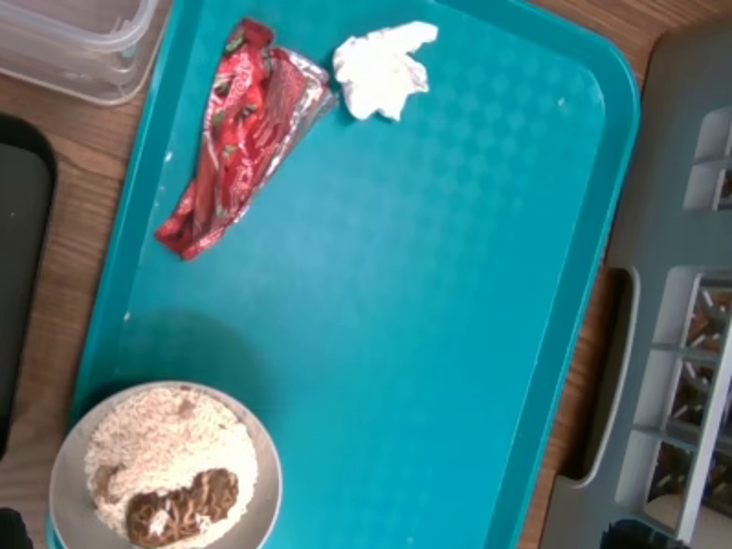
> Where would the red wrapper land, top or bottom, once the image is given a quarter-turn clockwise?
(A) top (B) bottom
(A) top
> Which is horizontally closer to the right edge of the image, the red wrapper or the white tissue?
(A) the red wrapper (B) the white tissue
(B) the white tissue
